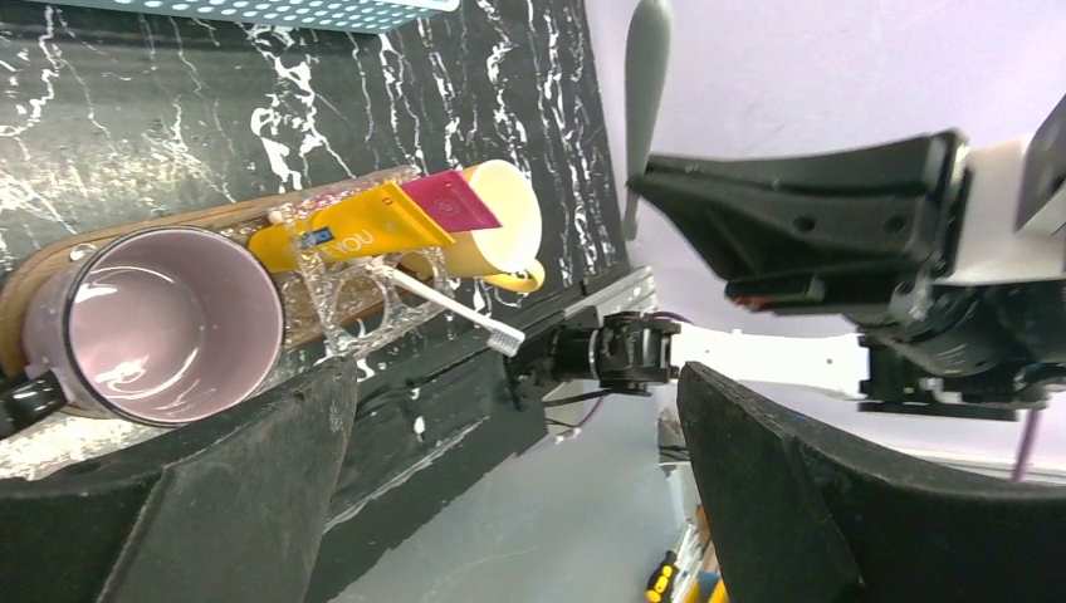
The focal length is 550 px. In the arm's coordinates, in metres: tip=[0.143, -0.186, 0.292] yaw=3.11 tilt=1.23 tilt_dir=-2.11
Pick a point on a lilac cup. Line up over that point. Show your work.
Lilac cup: at (164, 327)
Where the gripper would land: (152, 363)
Offset right in the picture ≈ 0.004 m
Offset up in the picture ≈ 0.019 m
Picture right, in the arm's axes = (cos(yaw), sin(yaw)) = (cos(3.11), sin(3.11)) = (-1.000, 0.032)
Picture up, in the arm's axes = (-sin(yaw), cos(yaw)) = (-0.032, -1.000)
Move = offset right * picture right + offset up * picture up = 0.004 * (-1.000, 0.032) + 0.019 * (-0.032, -1.000) = (-0.005, -0.019) m
Target = tip + move = (0.143, -0.186) + (-0.005, -0.019) = (0.138, -0.205) m
Distance to move = sqrt((-0.005)^2 + (-0.019)^2) = 0.01965 m
Lined up already (within 0.02 m)? 0.01965 < 0.02, so yes
